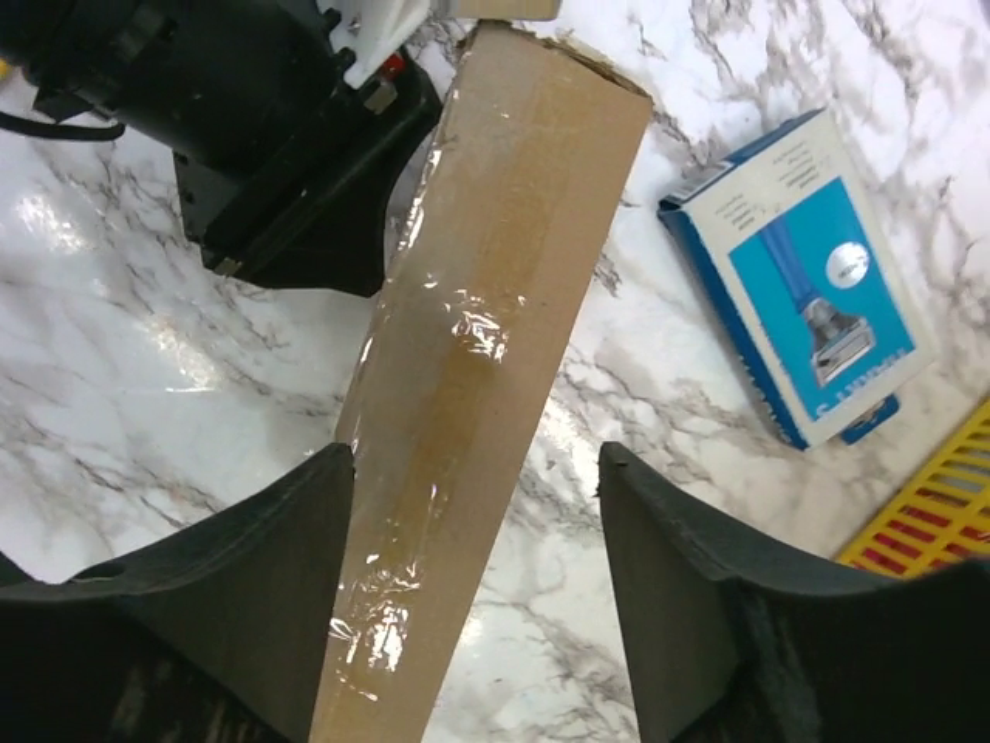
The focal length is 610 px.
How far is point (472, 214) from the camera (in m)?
0.19
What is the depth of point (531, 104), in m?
0.18
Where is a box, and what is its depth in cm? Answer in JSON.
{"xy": [775, 225], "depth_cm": 37.6}
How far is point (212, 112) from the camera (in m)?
0.17
